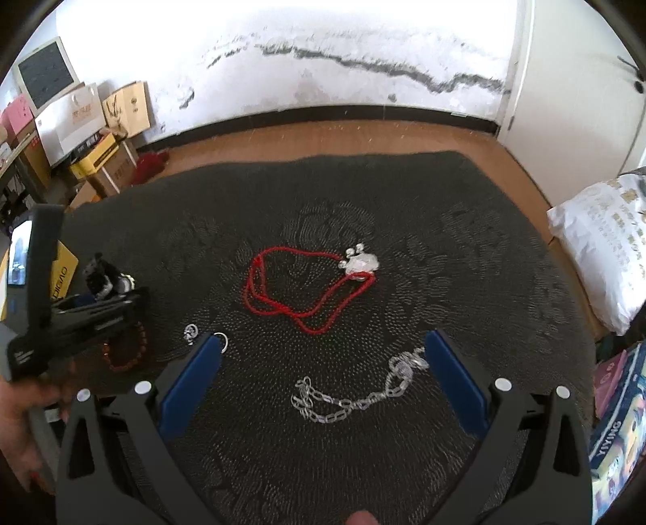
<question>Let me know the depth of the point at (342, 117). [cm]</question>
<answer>127.2 cm</answer>
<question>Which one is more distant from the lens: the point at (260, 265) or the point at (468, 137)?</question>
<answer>the point at (468, 137)</answer>
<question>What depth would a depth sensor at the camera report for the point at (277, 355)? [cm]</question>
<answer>17.5 cm</answer>
